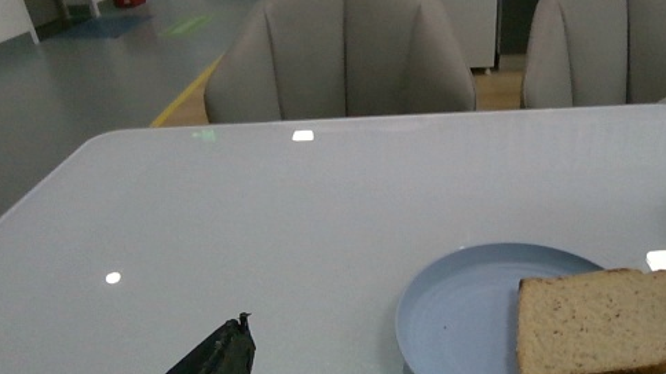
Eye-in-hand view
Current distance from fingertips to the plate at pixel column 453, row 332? about 35.4 centimeters
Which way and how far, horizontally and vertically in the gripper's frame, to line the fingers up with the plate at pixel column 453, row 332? right by 2.6 centimeters / down by 24.8 centimeters
